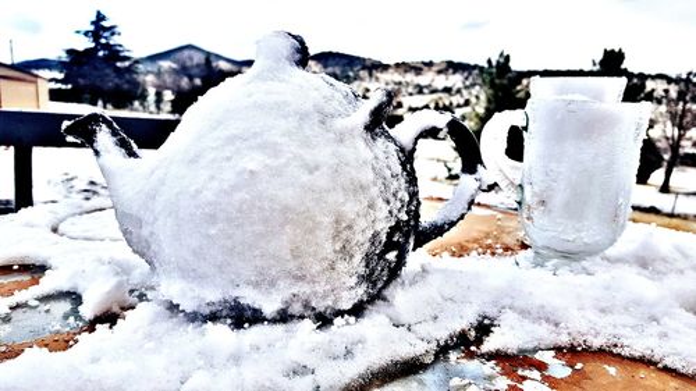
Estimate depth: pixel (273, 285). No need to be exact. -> 33 centimetres.
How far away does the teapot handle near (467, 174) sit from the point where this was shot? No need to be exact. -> Approximately 43 centimetres.
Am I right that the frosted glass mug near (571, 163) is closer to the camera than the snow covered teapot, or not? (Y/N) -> N
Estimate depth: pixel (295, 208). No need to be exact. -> That's 32 centimetres.
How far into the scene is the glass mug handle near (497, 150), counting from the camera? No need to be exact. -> I'd say 48 centimetres.
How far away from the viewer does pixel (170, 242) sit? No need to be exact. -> Pixel (170, 242) sits about 34 centimetres away.
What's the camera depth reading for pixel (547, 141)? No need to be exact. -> About 43 centimetres.
